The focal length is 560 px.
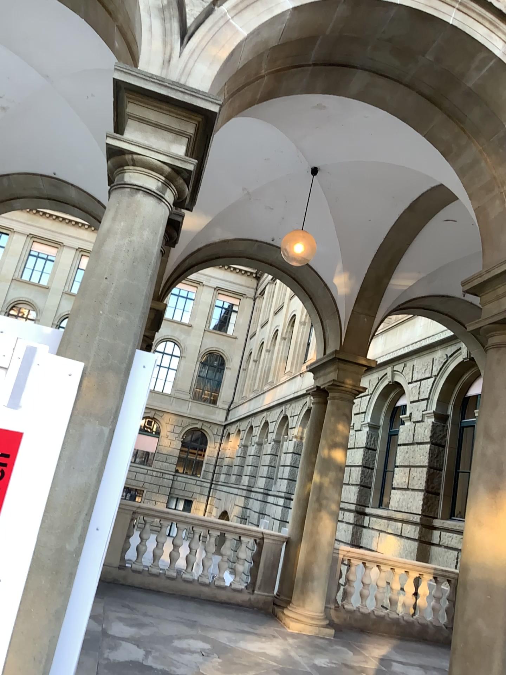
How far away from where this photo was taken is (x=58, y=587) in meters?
2.69

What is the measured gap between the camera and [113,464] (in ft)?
9.72

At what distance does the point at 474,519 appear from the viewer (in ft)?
12.8

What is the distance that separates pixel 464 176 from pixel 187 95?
8.99 ft

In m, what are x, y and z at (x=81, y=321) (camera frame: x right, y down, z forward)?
(-0.89, -0.04, 2.92)

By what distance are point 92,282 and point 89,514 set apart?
122cm

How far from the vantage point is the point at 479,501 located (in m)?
3.89

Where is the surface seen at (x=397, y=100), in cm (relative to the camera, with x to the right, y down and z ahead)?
(122, -193, 470)

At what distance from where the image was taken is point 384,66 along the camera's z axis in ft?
14.6

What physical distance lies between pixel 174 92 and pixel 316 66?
5.82 ft

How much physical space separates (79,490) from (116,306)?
37.6 inches

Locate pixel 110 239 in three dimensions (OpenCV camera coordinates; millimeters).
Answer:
(-767, -490, 3043)

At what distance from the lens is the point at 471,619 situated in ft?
12.6

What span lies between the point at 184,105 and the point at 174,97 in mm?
72

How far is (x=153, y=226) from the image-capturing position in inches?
122

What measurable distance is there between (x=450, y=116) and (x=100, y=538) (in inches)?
160

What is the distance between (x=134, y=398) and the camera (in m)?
3.21

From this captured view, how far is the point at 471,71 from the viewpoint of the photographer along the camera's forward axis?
4.11m
